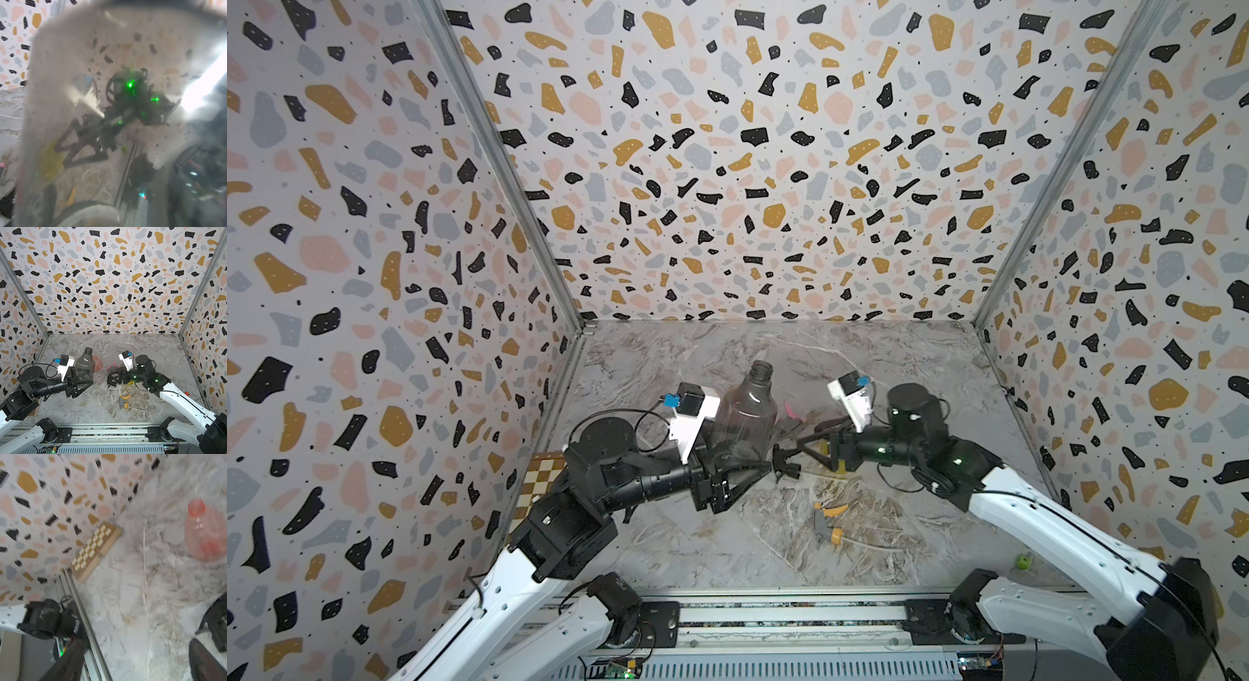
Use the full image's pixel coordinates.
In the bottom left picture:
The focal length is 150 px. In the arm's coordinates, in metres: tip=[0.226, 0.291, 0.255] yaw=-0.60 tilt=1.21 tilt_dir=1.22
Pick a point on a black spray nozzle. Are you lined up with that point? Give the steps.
Black spray nozzle: at (219, 627)
Going straight down, the gripper lands at: (215, 675)
Offset right in the image ~ 0.030 m
Offset up in the image ~ 0.062 m
Image right, in the arm's axes = (cos(yaw), sin(yaw)) = (cos(-0.60), sin(-0.60)) = (0.825, -0.565)
Image up, in the arm's axes = (-sin(yaw), cos(yaw)) = (0.565, 0.825)
Move = offset right * image right + offset up * image up = 0.030 * (0.825, -0.565) + 0.062 * (0.565, 0.825) = (0.060, 0.034) m
Target = tip + move = (0.226, 0.291) + (0.060, 0.034) = (0.286, 0.325) m
Length of the move = sqrt(0.060**2 + 0.034**2) = 0.069 m
Lined up (within 0.02 m)? 0.069 >= 0.02, so no
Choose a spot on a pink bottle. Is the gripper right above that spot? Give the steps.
Pink bottle: at (206, 532)
Going straight down, the gripper lands at: (215, 675)
Offset right in the image ~ 0.063 m (as if seen from straight overhead; perspective puts the point's pixel left of the landing spot)
Offset up in the image ~ 0.203 m
Image right, in the arm's axes = (cos(yaw), sin(yaw)) = (cos(-0.60), sin(-0.60)) = (0.825, -0.565)
Image up, in the arm's axes = (-sin(yaw), cos(yaw)) = (0.565, 0.825)
Move = offset right * image right + offset up * image up = 0.063 * (0.825, -0.565) + 0.203 * (0.565, 0.825) = (0.167, 0.132) m
Target = tip + move = (0.226, 0.291) + (0.167, 0.132) = (0.393, 0.423) m
Length of the move = sqrt(0.167**2 + 0.132**2) = 0.213 m
Lined up (within 0.02 m)? 0.213 >= 0.02, so no
